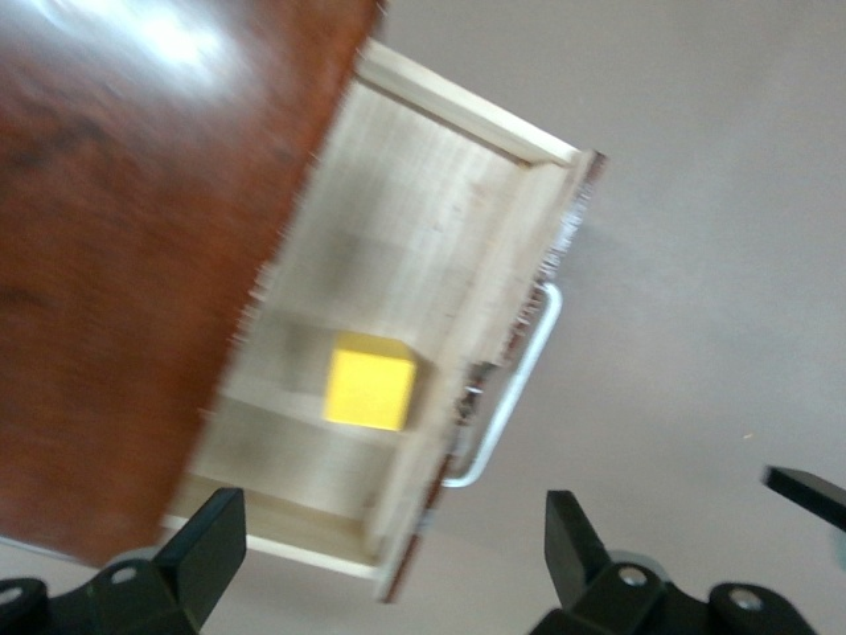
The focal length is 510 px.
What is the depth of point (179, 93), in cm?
23.8
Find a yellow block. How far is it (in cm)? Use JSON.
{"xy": [372, 373], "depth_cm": 32.4}
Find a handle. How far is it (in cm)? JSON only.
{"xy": [468, 476], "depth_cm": 37.0}
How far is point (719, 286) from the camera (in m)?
0.514
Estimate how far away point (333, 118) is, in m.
0.252
